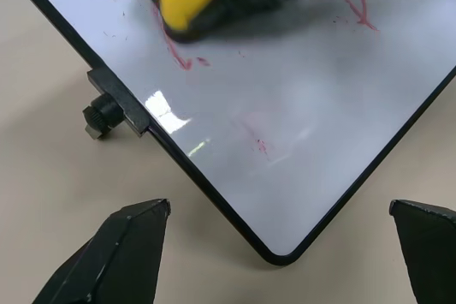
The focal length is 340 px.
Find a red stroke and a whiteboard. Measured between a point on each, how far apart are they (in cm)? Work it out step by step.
Red stroke: at (363, 15), depth ≈ 19.9 cm
Whiteboard: at (281, 105), depth ≈ 17.3 cm
Gap across the image ≈ 7.9 cm
Depth gap = 19.9 - 17.3 = 2.6 cm
Distance = √(gap across the image² + depth gap²) = √(7.9² + 2.6²) = 8.3 cm
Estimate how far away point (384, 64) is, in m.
0.20
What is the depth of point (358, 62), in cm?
19.5
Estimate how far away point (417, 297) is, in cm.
8.9
